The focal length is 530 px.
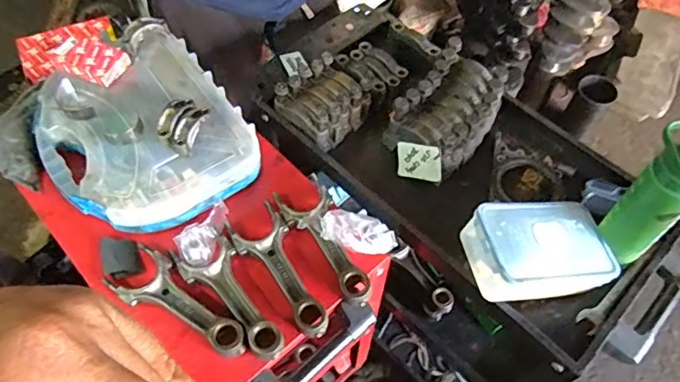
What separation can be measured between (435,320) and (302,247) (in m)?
0.43

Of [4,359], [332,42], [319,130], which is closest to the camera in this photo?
[4,359]

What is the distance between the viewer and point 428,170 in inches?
33.62

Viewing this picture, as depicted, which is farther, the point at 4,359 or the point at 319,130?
the point at 319,130

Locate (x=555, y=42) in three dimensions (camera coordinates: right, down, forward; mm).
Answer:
(624, -431, 1522)

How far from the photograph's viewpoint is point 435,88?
0.88 meters

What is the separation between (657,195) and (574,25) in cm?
98.4

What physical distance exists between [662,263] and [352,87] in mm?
538

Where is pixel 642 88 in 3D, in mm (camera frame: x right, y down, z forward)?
(987, -336, 1720)

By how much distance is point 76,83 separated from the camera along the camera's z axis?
809 mm

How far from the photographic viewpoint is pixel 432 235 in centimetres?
87.1

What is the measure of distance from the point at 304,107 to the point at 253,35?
0.23 meters

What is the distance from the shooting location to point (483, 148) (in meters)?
0.90

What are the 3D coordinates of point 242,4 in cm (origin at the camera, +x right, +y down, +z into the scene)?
(-17.4, -33.2, 93.4)

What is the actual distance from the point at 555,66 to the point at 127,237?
4.376ft

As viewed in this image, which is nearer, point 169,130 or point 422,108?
point 169,130

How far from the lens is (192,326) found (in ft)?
2.25

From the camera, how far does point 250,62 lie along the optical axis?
103.9 centimetres

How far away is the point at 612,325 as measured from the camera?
2.333ft

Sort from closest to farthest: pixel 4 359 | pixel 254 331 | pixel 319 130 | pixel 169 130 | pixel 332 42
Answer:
pixel 4 359, pixel 254 331, pixel 169 130, pixel 319 130, pixel 332 42

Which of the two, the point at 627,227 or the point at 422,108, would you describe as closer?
the point at 627,227

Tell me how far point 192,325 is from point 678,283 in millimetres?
679

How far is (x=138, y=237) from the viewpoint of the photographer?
76.4 cm
